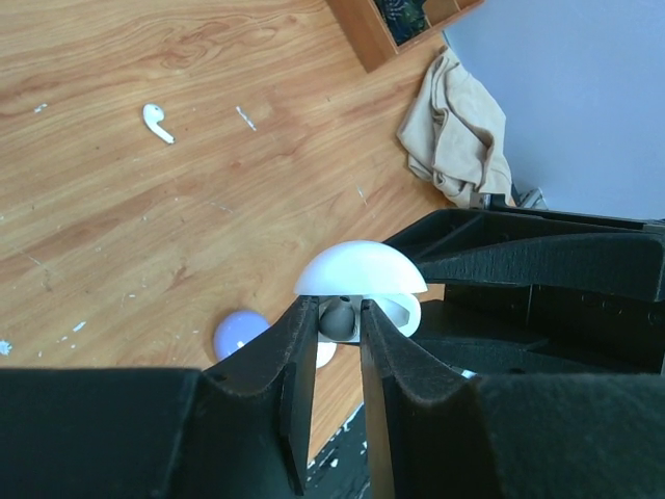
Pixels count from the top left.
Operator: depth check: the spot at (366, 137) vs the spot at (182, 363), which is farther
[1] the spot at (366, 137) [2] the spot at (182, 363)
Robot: [1] the spot at (366, 137)
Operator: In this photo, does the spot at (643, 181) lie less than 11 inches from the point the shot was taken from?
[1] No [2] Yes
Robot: [1] No
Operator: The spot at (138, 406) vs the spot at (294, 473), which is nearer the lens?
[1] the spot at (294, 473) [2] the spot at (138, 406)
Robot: [2] the spot at (138, 406)
